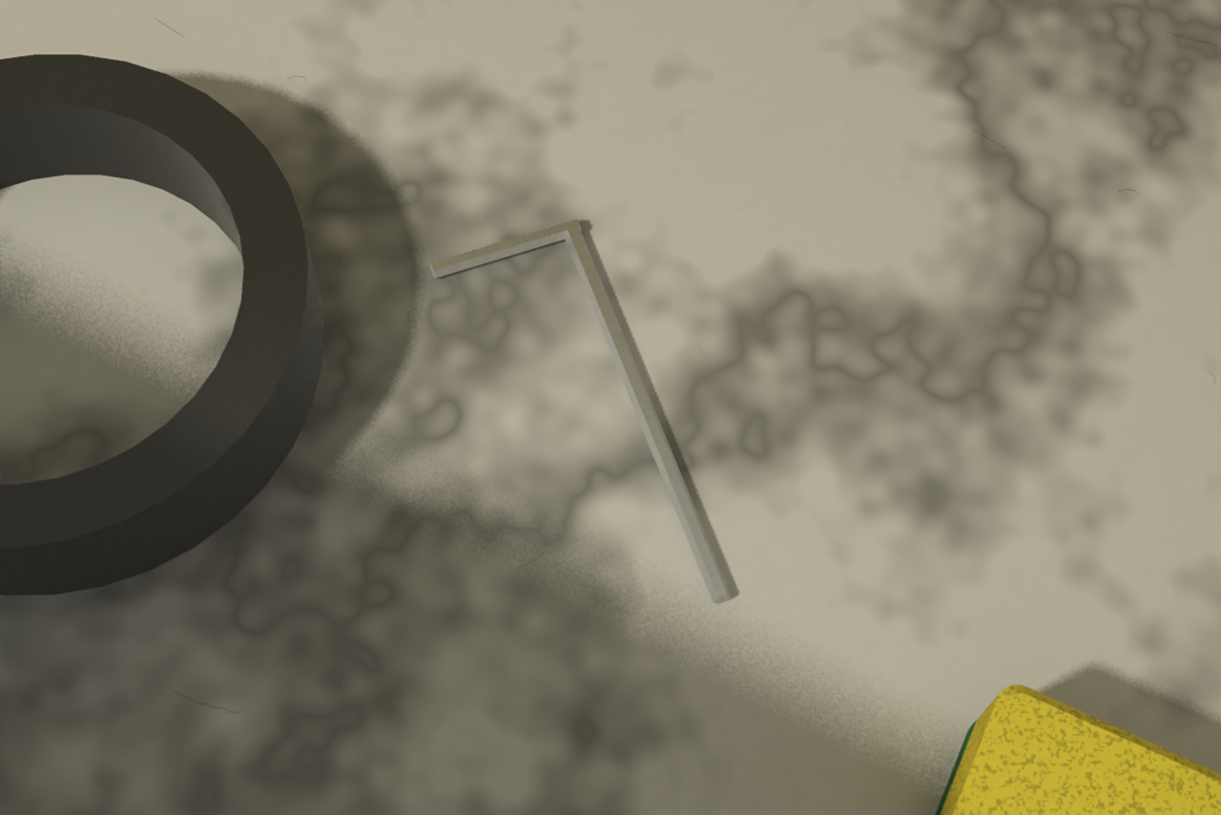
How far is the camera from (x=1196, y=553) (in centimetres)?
31.6

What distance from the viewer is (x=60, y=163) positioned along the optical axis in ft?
1.11

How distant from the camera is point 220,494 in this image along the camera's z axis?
0.30 m

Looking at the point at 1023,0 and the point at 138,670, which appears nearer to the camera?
the point at 138,670

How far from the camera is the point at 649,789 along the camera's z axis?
29.5 cm

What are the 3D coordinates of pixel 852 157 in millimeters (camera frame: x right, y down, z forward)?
(49, -50, 350)

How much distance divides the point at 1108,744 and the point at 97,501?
169mm

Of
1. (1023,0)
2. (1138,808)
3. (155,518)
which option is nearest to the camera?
(1138,808)

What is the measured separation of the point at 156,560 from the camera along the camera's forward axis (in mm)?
307

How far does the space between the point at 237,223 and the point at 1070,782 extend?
0.562 feet

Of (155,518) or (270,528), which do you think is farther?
(270,528)

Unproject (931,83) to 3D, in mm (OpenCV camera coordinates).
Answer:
(66, -67, 358)

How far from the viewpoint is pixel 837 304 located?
0.34 meters

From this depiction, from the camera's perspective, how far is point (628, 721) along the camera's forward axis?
0.985 feet

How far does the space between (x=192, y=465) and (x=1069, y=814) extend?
15.3 centimetres

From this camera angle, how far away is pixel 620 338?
0.33m

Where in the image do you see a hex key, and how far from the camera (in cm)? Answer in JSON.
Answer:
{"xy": [625, 371], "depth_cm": 32.5}

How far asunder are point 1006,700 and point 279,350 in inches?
5.35
